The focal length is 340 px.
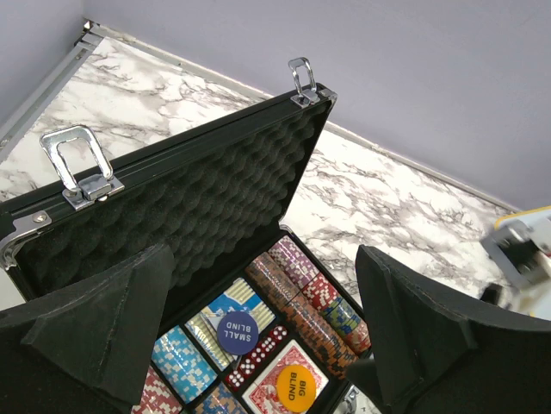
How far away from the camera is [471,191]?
0.805 meters

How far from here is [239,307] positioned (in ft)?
1.320

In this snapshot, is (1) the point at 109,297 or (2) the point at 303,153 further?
(2) the point at 303,153

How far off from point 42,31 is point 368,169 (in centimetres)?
59.3

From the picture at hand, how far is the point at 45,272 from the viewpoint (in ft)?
0.660

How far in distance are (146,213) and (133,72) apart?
1.382 ft

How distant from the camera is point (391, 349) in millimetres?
104

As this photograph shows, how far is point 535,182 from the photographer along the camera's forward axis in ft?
2.583

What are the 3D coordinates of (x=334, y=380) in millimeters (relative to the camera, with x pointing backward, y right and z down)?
(-404, 68, 204)

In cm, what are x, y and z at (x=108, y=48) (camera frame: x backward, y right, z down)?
(-57.1, -29.0, -27.7)

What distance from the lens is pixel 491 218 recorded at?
2.560ft

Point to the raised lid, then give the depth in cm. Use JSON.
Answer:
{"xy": [198, 207], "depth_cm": 29.7}

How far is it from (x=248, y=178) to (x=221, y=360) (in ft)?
0.650

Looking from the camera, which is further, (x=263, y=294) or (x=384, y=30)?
(x=384, y=30)

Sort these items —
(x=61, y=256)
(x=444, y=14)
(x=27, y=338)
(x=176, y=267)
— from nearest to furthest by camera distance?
(x=27, y=338) < (x=61, y=256) < (x=176, y=267) < (x=444, y=14)

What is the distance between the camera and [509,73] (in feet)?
1.921

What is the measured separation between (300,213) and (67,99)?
0.387 meters

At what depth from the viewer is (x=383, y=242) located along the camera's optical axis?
597mm
